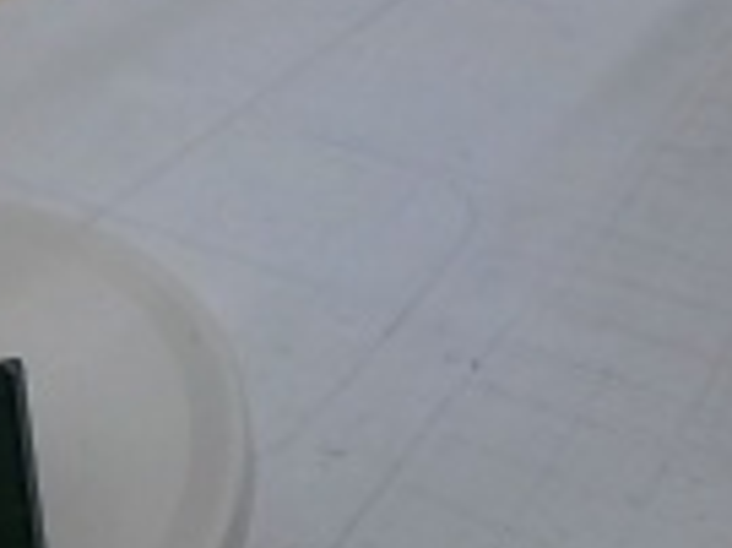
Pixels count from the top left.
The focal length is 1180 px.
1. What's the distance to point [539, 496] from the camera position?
26.1cm
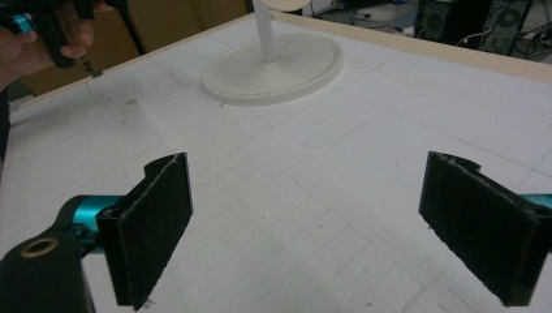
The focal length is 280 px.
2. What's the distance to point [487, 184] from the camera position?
7.1cm
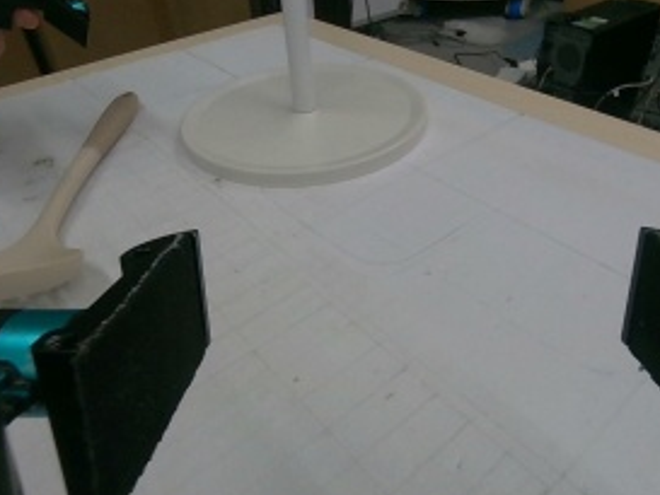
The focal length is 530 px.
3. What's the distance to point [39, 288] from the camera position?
29.2cm
